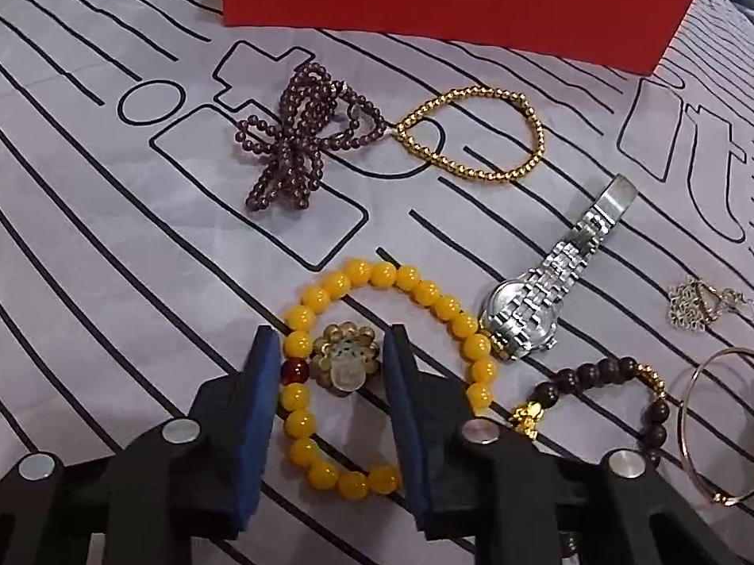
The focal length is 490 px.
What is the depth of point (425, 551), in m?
0.100
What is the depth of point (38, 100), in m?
0.170
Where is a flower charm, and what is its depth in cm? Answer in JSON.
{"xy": [343, 361], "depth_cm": 12.5}
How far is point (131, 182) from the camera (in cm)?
15.3
